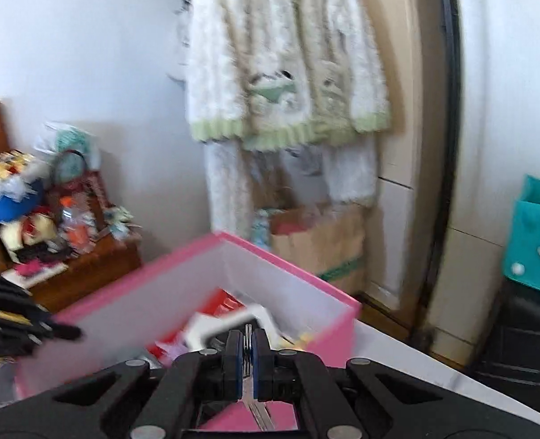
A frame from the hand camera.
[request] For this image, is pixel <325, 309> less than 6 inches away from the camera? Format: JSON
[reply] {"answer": false}
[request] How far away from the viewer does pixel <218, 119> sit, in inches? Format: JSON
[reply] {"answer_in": 27.2}
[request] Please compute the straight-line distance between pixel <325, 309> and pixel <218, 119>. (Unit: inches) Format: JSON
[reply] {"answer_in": 20.2}
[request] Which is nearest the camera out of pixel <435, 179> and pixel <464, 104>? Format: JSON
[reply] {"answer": "pixel <464, 104>"}
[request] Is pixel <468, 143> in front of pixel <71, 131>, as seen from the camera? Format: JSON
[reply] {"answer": true}
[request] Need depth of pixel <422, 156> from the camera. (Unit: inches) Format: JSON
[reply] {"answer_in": 38.9}
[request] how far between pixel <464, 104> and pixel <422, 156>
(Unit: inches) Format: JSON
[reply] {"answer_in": 11.9}
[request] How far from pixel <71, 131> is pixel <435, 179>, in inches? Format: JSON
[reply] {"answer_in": 49.4}
